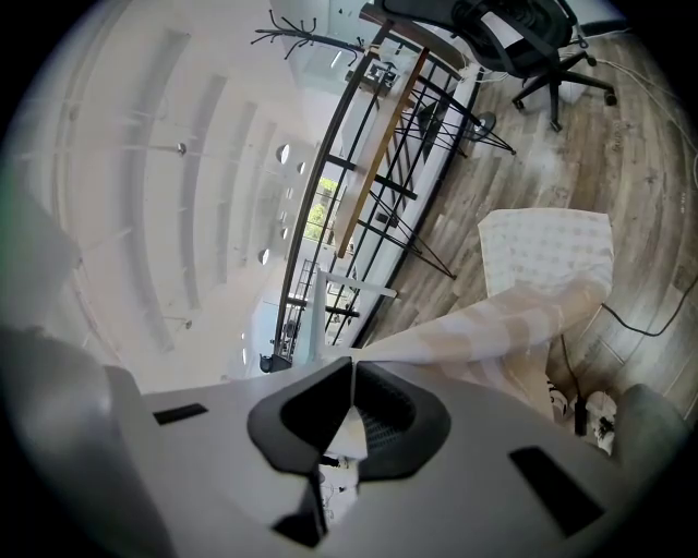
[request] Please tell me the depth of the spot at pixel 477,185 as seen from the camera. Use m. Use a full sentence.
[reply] From the viewpoint of this photo, the spot at pixel 477,185 is 0.82 m away.
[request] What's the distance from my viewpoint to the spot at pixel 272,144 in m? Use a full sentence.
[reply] From where the picture was taken, the spot at pixel 272,144 is about 4.19 m away.
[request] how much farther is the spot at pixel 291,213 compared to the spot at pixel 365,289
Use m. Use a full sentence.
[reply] Subtracting the depth of the spot at pixel 365,289 from that of the spot at pixel 291,213 gives 5.40 m.
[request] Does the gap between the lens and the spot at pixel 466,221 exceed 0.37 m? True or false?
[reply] true
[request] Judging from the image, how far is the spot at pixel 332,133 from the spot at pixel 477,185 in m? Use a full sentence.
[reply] distance from the spot at pixel 332,133 to the spot at pixel 477,185 is roughly 1.06 m
